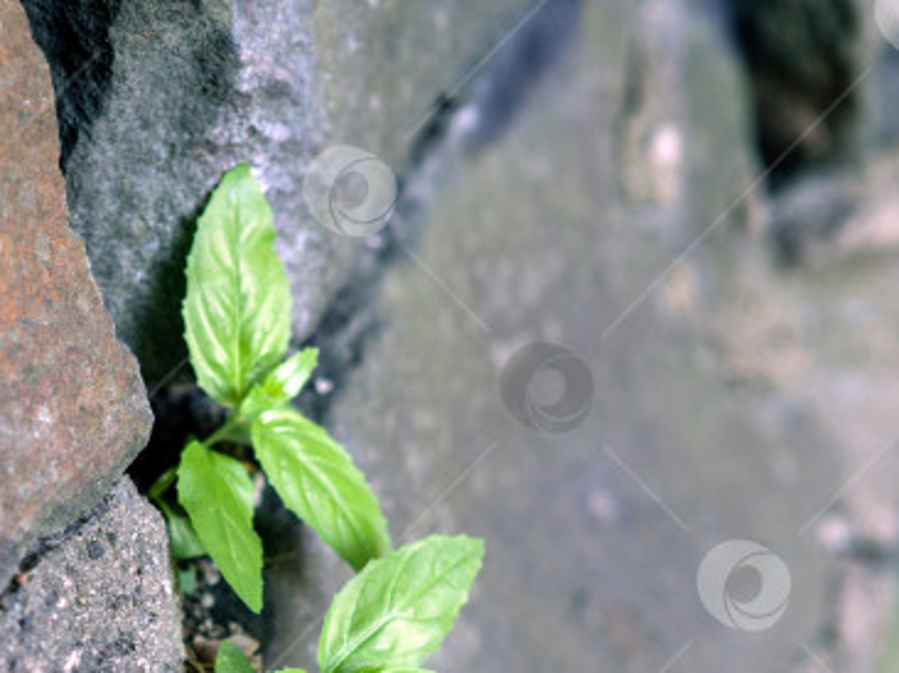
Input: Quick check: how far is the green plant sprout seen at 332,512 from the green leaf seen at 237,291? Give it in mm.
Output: Somewhere around 38 mm.
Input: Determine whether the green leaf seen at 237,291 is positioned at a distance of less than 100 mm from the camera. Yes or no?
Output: no
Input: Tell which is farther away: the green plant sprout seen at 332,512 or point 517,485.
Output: Point 517,485, I'd say.
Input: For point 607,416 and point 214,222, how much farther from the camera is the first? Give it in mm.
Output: Looks like 95 mm.
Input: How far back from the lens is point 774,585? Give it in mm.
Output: It's about 431 mm away.
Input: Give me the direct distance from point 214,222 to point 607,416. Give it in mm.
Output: The distance is about 123 mm.
